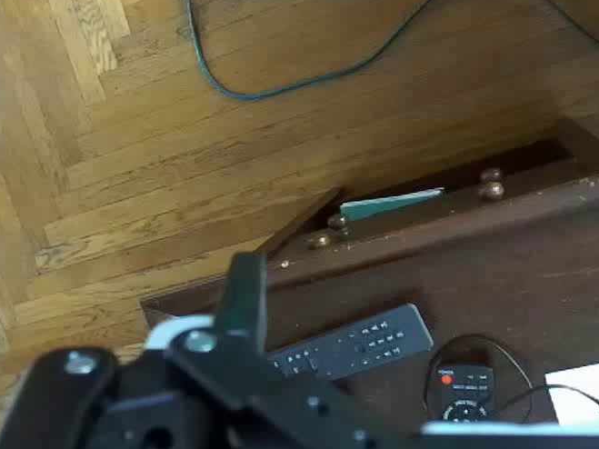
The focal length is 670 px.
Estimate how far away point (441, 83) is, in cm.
122.4
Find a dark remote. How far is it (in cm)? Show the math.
Position in the image: (377, 341)
Edge pixels: (342, 327), (358, 372)
Span in pixels = √((358 − 342)² + (372 − 327)²) = 48 px
True span ≈ 4.5 cm
Distance from the camera = focal length × true span / span in pixels = 670 × 4.5 / 48 = 62.8 cm
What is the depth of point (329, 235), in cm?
66.8
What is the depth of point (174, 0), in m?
1.32
